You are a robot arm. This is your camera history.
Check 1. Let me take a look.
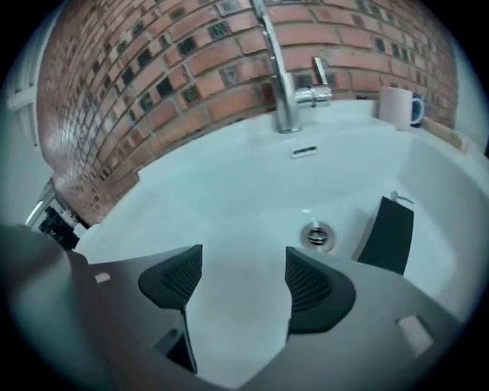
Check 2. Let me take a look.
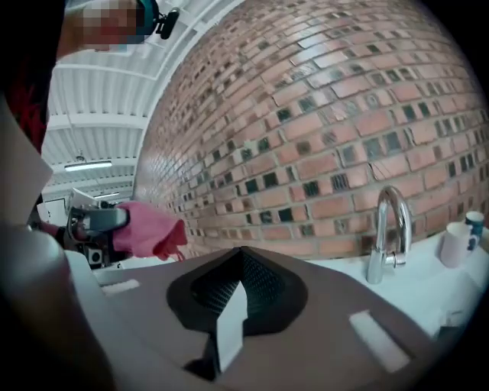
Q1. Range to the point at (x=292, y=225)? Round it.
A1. Approximately 35 cm

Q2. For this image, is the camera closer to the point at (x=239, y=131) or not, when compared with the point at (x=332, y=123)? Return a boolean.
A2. False

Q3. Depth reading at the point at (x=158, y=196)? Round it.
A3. Approximately 116 cm

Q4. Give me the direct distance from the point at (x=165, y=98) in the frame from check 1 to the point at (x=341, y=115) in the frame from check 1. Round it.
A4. Approximately 42 cm

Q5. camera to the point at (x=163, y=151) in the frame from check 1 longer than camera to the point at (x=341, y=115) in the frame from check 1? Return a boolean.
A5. True

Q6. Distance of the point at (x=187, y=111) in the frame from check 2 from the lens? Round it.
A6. Approximately 62 cm

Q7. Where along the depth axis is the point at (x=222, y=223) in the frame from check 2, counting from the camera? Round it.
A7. Approximately 55 cm

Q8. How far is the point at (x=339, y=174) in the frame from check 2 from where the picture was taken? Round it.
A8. Approximately 26 cm

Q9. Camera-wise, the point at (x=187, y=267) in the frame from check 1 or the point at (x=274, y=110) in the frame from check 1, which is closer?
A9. The point at (x=187, y=267) in the frame from check 1

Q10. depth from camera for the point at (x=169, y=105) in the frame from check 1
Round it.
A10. Approximately 23 cm

